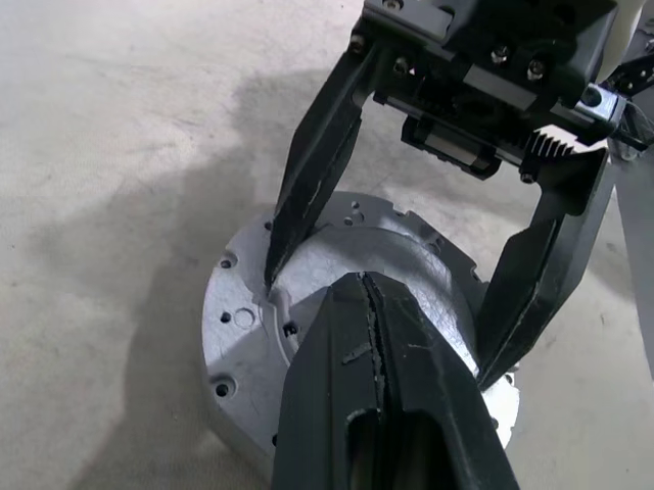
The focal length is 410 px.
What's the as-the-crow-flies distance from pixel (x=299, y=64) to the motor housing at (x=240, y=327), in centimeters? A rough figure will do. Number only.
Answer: 17
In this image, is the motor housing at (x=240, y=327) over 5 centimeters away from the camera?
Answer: yes
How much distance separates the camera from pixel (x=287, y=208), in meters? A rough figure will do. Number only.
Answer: 0.11
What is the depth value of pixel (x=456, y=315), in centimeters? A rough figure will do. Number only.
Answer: 12
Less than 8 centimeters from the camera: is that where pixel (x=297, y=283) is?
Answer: no
